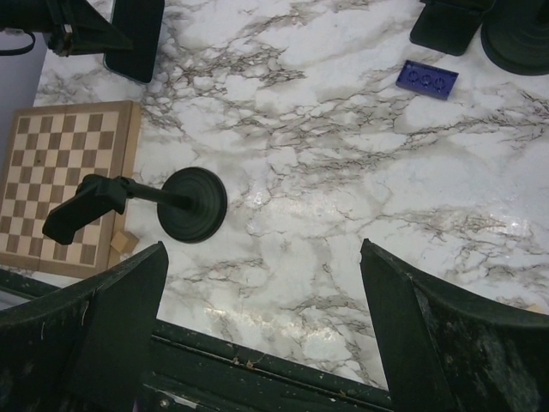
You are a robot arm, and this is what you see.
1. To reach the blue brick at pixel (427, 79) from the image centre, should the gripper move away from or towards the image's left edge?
Away from.
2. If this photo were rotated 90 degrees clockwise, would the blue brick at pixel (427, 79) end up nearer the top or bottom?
Bottom.
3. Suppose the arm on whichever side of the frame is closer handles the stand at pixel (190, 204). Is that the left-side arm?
Yes.
